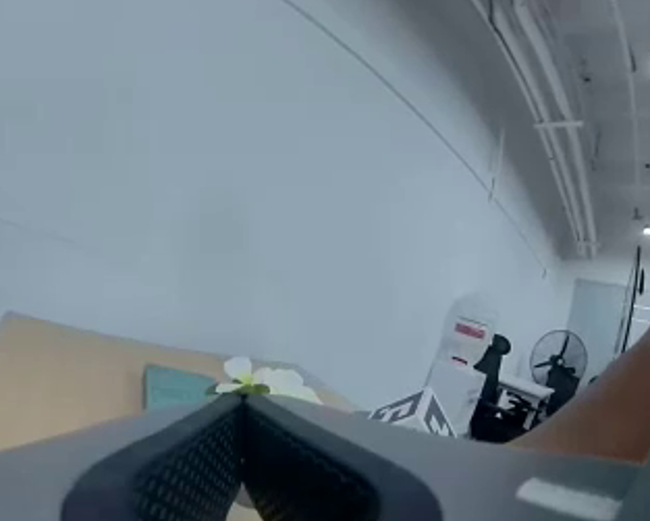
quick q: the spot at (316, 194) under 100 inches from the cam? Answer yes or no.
yes
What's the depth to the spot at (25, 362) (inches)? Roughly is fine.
The camera is 15 inches from the spot at (25, 362).
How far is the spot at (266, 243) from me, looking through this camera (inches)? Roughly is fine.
42 inches or so.
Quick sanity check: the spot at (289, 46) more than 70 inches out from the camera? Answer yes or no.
no
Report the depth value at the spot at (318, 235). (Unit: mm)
Estimated at 1212 millimeters.
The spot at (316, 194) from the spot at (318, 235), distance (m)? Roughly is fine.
Roughly 0.16 meters in a straight line.
